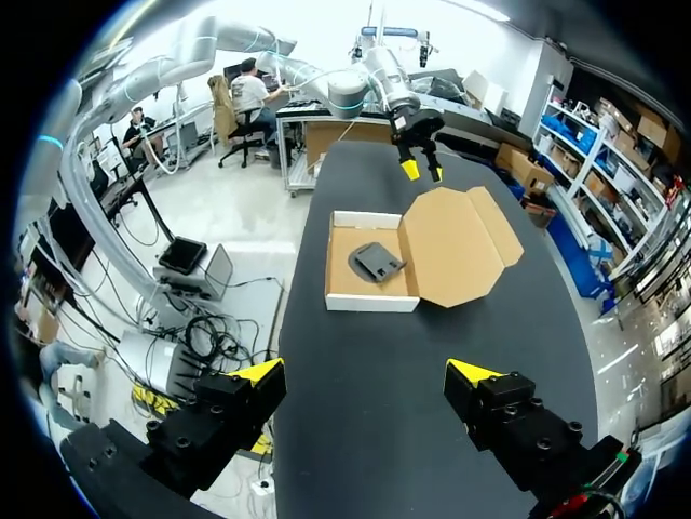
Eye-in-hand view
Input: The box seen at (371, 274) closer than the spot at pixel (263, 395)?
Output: No
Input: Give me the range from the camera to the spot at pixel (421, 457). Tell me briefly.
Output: Seen from the camera, the spot at pixel (421, 457) lies at a depth of 0.236 metres.
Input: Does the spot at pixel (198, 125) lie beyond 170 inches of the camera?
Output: No
